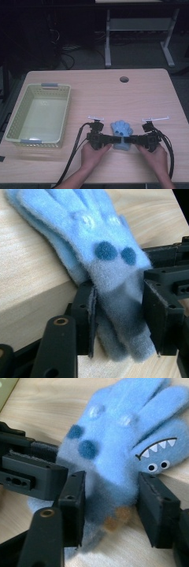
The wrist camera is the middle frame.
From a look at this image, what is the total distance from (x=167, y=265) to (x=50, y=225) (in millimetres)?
103

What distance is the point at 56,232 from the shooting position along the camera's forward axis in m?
0.098

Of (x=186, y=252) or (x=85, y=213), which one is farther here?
(x=186, y=252)

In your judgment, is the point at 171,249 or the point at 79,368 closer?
the point at 79,368

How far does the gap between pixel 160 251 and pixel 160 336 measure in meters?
0.089

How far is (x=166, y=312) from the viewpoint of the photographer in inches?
2.56

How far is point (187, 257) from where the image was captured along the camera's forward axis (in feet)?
0.495

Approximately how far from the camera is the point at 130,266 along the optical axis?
4.40 inches

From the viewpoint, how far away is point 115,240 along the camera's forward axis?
112mm

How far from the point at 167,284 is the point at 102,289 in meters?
0.037

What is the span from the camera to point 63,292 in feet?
0.334

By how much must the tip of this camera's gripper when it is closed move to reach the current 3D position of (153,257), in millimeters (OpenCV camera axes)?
(32, -30, 27)

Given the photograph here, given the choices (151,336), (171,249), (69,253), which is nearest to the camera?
(151,336)

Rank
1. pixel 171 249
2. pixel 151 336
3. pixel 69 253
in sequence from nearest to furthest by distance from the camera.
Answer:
pixel 151 336, pixel 69 253, pixel 171 249

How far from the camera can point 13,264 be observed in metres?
0.088

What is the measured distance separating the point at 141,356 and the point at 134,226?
0.435ft

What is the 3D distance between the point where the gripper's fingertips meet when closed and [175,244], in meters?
0.082

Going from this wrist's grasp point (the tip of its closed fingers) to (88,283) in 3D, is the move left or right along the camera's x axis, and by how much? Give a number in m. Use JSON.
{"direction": "left", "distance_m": 0.020}

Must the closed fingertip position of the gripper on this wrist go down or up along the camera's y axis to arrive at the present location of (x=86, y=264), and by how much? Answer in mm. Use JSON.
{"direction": "up", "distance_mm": 19}

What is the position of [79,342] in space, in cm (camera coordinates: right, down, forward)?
(-0.6, 2.5, 7.2)

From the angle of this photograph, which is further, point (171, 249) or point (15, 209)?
point (171, 249)

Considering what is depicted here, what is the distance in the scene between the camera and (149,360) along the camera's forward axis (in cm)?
13.4

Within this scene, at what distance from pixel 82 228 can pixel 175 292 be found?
0.220 ft

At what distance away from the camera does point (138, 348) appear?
9.9 cm

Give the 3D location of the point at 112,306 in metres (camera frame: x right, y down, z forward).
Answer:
(0.010, 0.013, 0.099)

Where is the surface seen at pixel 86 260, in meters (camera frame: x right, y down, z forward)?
(-0.004, -0.013, 0.098)

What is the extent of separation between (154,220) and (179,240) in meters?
0.070
